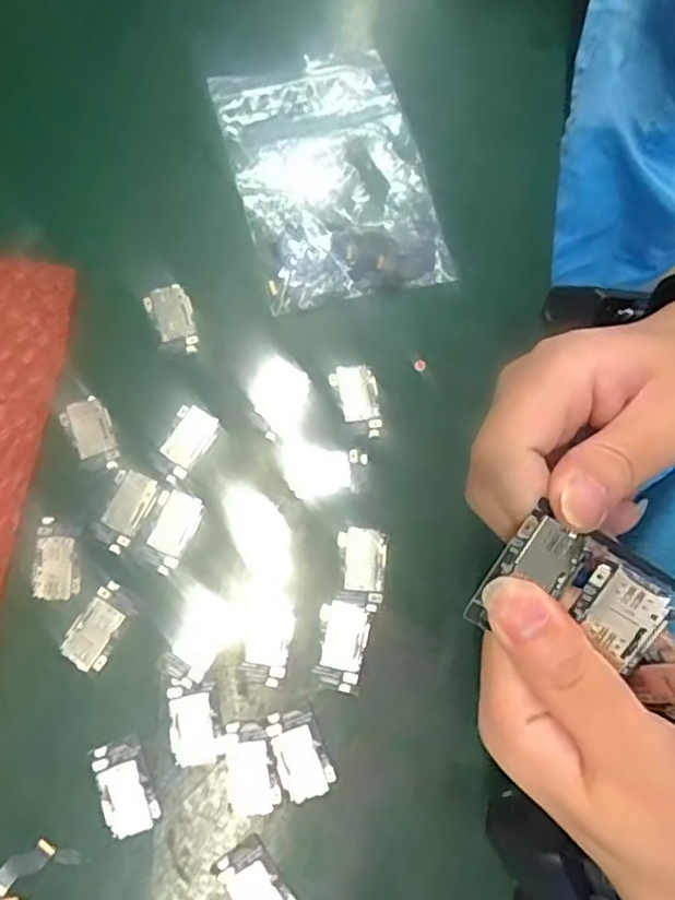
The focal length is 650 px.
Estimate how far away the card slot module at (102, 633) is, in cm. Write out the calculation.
Edge pixels: (121, 588), (71, 664)
Physical size ≈ 4.1 cm
Apparent size = √((121 − 71)² + (664 − 588)²) = 91 px
Depth = focal length × physical size ÷ apparent size = 650 × 4.1 ÷ 91 = 29.3 cm
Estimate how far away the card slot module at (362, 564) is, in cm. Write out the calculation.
Edge pixels: (367, 528), (368, 599)
Physical size ≈ 3.3 cm
Apparent size = √((368 − 367)² + (599 − 528)²) = 71 px
Depth = focal length × physical size ÷ apparent size = 650 × 3.3 ÷ 71 = 30.2 cm
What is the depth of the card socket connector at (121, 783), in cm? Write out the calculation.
Edge pixels: (109, 744), (139, 835)
Physical size ≈ 4.1 cm
Apparent size = √((139 − 109)² + (835 − 744)²) = 96 px
Depth = focal length × physical size ÷ apparent size = 650 × 4.1 ÷ 96 = 27.8 cm
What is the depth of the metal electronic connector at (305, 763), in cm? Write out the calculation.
Edge pixels: (285, 714), (314, 798)
Physical size ≈ 3.9 cm
Apparent size = √((314 − 285)² + (798 − 714)²) = 89 px
Depth = focal length × physical size ÷ apparent size = 650 × 3.9 ÷ 89 = 28.5 cm
